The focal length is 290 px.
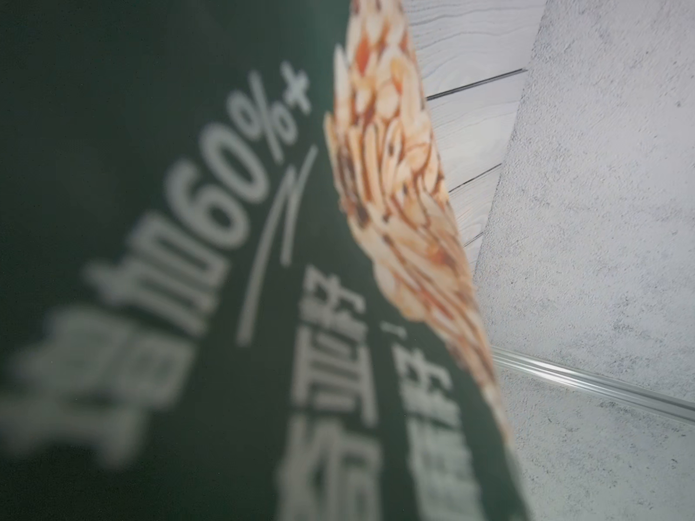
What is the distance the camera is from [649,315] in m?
0.468

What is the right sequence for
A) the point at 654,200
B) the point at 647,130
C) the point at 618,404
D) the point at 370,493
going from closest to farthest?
the point at 370,493
the point at 647,130
the point at 654,200
the point at 618,404

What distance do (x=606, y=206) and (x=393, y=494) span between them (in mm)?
540

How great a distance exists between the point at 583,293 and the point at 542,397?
9.39 inches

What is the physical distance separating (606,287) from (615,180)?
0.595 feet

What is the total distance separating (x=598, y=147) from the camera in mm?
398

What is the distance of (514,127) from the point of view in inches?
17.51

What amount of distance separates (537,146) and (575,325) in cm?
34.2

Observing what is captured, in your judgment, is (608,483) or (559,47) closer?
(559,47)

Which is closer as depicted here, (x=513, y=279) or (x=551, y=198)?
(x=551, y=198)

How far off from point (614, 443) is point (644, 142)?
50.5 cm

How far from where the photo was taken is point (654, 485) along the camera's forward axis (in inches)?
18.35

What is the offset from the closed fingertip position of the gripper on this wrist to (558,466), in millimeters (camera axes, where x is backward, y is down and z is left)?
(-424, 306, -393)

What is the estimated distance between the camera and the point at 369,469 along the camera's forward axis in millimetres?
63

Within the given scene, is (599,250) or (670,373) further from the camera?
(670,373)

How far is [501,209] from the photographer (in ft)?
1.685

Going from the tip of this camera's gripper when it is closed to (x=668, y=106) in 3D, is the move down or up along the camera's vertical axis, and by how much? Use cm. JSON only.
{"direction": "up", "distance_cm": 22.5}

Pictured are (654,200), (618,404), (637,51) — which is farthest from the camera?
(618,404)

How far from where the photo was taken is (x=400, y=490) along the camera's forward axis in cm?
6.2

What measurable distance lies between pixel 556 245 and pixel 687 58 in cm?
25.5

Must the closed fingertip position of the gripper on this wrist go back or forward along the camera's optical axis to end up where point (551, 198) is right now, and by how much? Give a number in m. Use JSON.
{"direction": "forward", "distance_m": 0.370}

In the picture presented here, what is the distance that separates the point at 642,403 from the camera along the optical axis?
0.539m

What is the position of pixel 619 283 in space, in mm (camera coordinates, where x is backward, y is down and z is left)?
(-470, 36, -455)

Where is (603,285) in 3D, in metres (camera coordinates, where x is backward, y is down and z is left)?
(-0.487, 0.042, -0.443)

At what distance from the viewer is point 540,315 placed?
0.582 m

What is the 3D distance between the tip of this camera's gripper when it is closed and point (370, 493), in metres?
0.034

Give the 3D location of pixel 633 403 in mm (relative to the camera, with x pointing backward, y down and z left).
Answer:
(-548, 265, -571)
